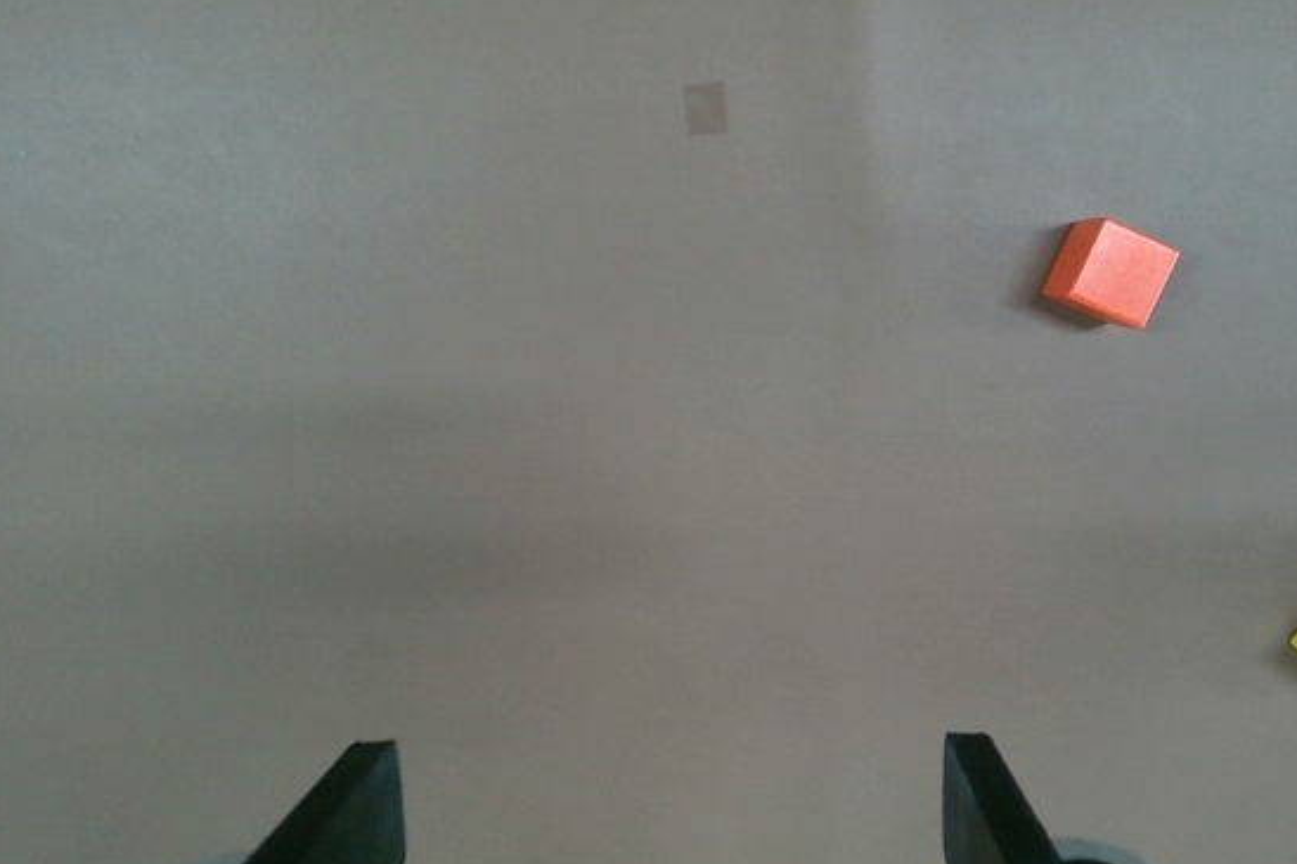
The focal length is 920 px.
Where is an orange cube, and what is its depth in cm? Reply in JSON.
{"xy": [1111, 273], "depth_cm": 51.9}
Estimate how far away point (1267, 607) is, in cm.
59.8
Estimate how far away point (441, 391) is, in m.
0.57
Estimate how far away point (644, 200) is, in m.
0.55
